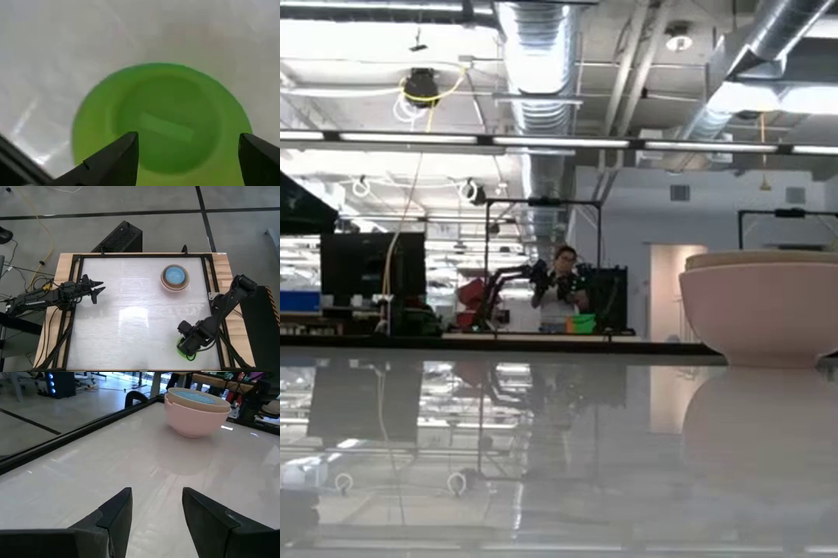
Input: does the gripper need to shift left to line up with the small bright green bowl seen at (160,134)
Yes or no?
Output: yes
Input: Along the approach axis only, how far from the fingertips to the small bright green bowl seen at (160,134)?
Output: about 9.7 cm
